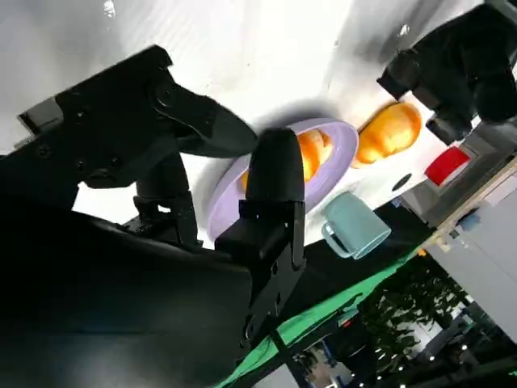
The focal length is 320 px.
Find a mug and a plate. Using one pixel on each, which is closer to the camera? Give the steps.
Mug: pixel (355, 226), depth ≈ 51.0 cm
Plate: pixel (331, 173), depth ≈ 40.2 cm
Compare the depths: 40.2 < 51.0
Closer: plate
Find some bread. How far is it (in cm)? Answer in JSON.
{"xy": [311, 153], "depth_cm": 28.2}
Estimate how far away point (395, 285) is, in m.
4.075
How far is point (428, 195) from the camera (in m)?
2.029
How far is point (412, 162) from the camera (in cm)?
63.6
